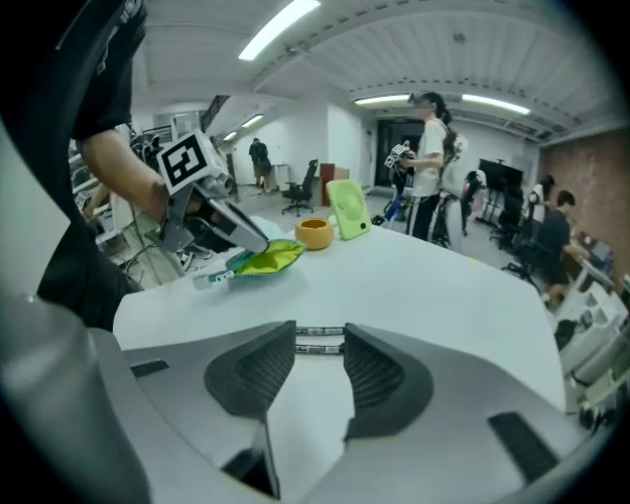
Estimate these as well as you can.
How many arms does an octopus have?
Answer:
Eight
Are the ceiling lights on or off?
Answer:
The ceiling lights are on.
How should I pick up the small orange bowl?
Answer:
Grip it gently by its sides or rim and keep it level.
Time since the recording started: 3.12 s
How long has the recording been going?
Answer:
3.12 s
Which sits in front relative to the camera, the point at 321,234 or the point at 321,349?
Answer:
The point at 321,349
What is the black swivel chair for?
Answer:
Sitting at a desk
I'd like the distance from the camera to the point at 436,262.
Answer:
~11.7 inches
